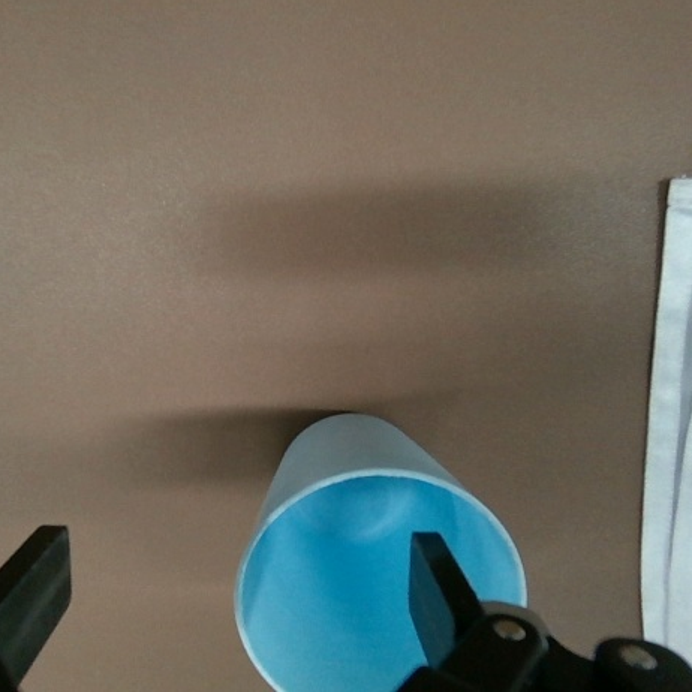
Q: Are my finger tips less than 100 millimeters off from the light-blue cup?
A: yes
